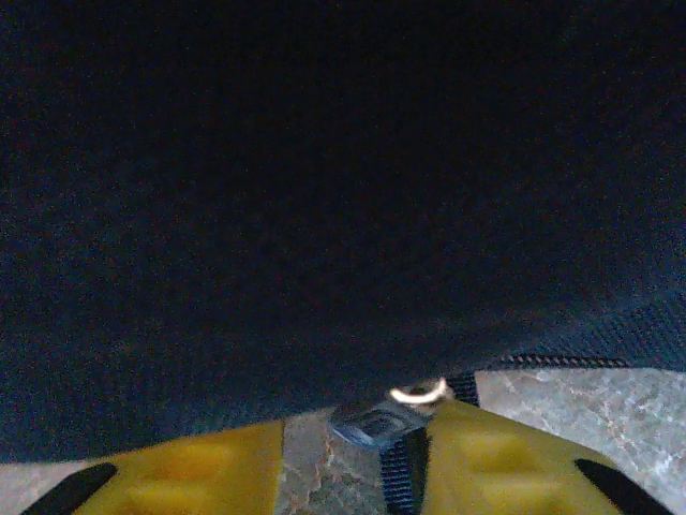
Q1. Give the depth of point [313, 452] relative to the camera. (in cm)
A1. 10 centimeters

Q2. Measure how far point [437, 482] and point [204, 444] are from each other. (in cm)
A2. 4 centimeters

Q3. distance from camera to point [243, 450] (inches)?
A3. 3 inches

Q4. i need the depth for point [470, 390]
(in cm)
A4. 10 centimeters

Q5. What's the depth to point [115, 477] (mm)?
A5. 61 millimeters

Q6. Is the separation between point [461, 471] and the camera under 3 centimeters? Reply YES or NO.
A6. NO

